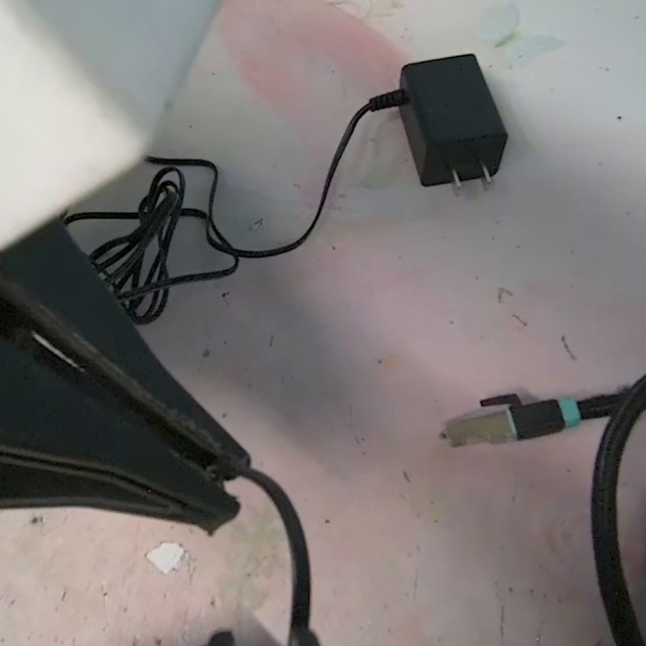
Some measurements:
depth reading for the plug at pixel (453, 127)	0.277m
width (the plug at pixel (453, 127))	0.039m
